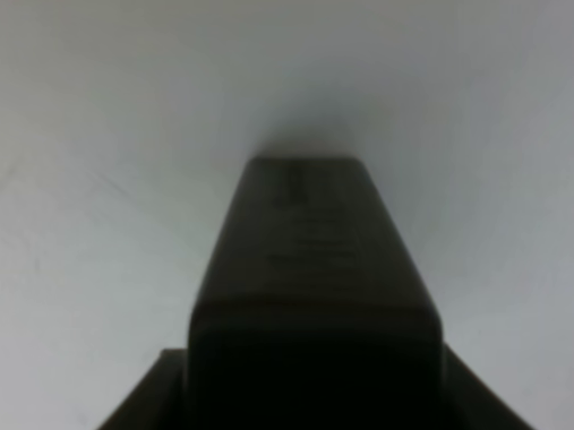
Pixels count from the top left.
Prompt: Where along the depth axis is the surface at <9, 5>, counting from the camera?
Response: 7.2 in, roughly.

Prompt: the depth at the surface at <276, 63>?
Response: It's roughly 7.5 in from the lens.

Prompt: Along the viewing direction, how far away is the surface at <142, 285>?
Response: I'd say 8.0 in.

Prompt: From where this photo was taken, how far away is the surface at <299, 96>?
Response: Somewhere near 7.6 in.

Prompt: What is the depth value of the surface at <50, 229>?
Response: Its depth is about 7.8 in.

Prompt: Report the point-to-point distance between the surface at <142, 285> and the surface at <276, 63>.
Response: Somewhere around 3.0 in.

